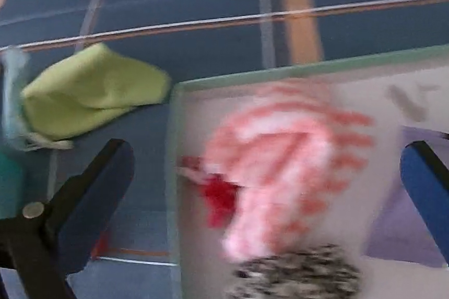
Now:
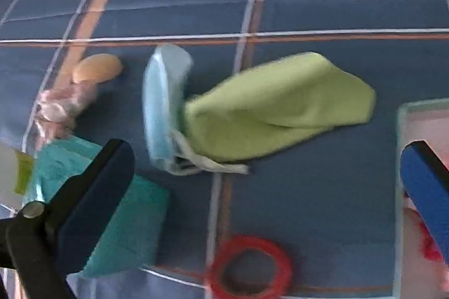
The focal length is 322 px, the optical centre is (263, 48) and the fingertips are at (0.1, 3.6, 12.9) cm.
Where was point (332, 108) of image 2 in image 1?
[127, 91]
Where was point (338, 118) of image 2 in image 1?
[133, 99]
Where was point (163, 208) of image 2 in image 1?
[18, 182]
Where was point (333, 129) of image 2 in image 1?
[136, 109]
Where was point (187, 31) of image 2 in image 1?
[45, 38]
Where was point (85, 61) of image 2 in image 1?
out of view
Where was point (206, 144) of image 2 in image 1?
[39, 124]
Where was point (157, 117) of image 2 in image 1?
[8, 106]
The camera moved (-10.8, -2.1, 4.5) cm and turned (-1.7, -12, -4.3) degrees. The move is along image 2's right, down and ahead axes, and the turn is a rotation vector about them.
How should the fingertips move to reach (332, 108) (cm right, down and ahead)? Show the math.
In image 1: (127, 91)
Lens distortion: too large to triangulate
Estimated depth ≈ 21.9 cm
Right of the camera ≈ 4.8 cm
Down from the camera ≈ 4.2 cm
From the fingertips = (right, down, depth) - fingertips = (4.8, 4.2, 21.9) - (0.1, 3.6, 12.9) = (4.7, 0.6, 9.0) cm
Is that point where the fingertips would close? no
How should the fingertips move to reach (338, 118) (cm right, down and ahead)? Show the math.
In image 1: (133, 99)
Lens distortion: too large to triangulate
Estimated depth ≈ 22.3 cm
Right of the camera ≈ 5.3 cm
Down from the camera ≈ 5.0 cm
From the fingertips = (right, down, depth) - fingertips = (5.3, 5.0, 22.3) - (0.1, 3.6, 12.9) = (5.2, 1.4, 9.4) cm
Is that point where the fingertips would close? no
